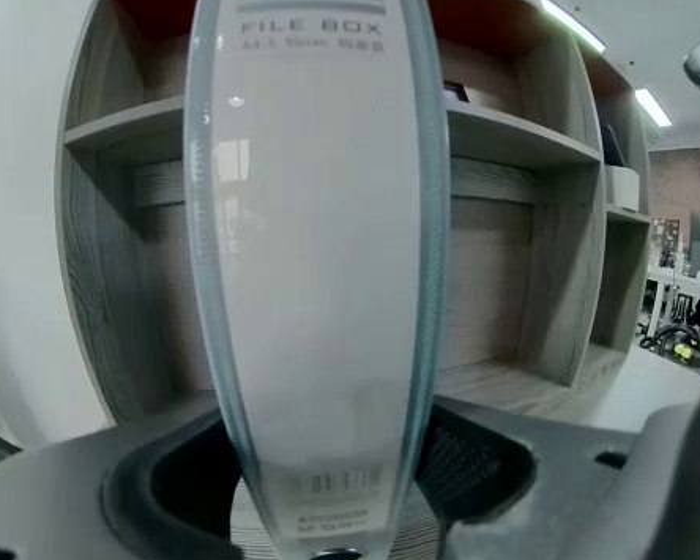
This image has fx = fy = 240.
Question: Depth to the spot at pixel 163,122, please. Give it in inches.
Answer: About 5.5 inches from the camera.

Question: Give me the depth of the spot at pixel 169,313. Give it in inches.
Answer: 10.6 inches from the camera.

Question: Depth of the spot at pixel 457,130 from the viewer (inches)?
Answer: Somewhere near 8.2 inches.

